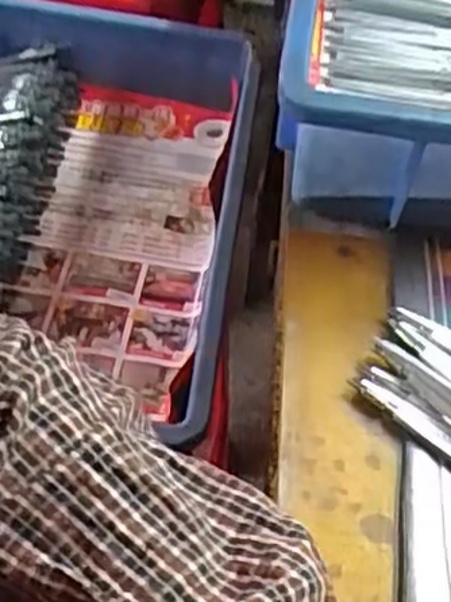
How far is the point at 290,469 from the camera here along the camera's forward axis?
349 mm

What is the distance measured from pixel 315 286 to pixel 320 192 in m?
0.05

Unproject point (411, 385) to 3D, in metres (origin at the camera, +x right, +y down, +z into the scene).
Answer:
(0.085, 0.040, 0.375)

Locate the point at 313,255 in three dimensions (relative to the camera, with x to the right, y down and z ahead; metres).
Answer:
(0.047, -0.023, 0.441)

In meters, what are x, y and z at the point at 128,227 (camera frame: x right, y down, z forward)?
(-0.078, -0.057, 0.679)

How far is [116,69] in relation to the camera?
2.629 feet

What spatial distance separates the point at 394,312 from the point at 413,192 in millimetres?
68

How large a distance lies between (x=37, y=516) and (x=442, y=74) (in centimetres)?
40.8

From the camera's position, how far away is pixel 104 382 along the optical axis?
0.32 m

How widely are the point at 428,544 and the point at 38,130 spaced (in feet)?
1.59

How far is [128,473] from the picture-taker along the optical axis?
27.9 centimetres

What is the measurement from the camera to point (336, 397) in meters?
0.38

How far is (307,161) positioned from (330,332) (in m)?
0.09

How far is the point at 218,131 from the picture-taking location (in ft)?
2.52

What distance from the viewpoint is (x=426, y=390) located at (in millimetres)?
372

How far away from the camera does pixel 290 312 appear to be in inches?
16.38

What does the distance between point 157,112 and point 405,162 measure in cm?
41.1

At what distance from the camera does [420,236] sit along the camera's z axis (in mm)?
445
